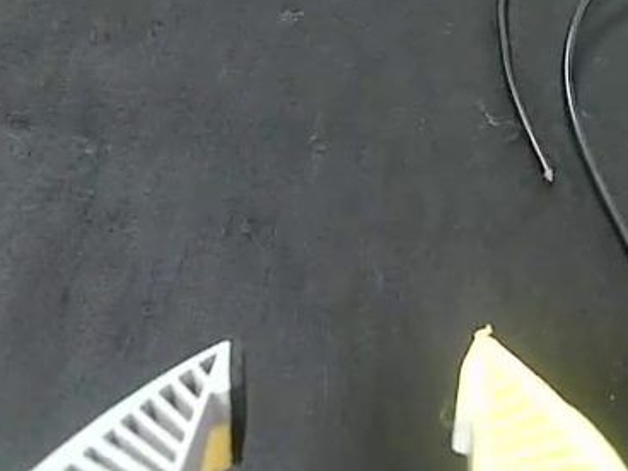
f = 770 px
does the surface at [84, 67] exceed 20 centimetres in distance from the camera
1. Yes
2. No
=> 1.
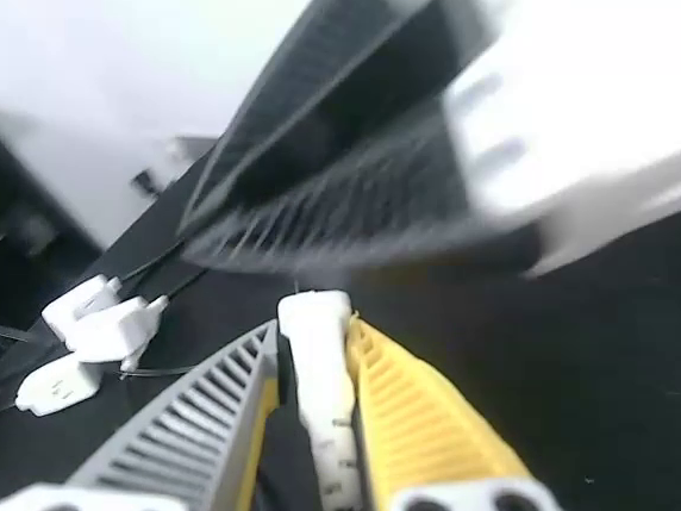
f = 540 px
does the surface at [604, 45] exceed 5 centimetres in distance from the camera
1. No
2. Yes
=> 2.
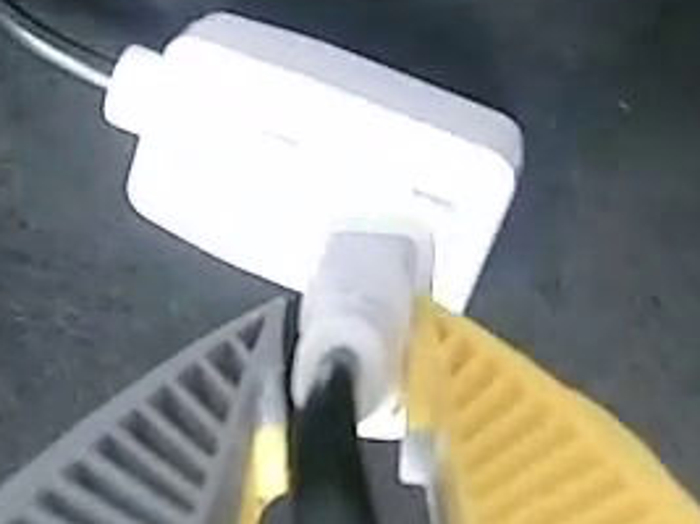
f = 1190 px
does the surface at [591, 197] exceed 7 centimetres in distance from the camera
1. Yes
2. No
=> 1.
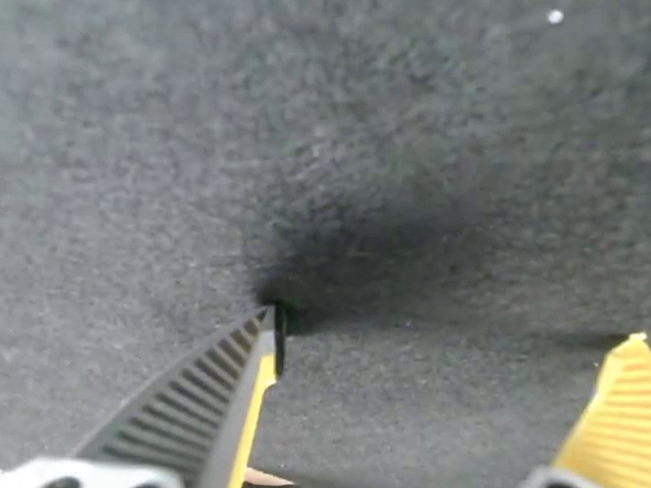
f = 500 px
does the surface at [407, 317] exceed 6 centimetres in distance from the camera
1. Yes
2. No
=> 1.
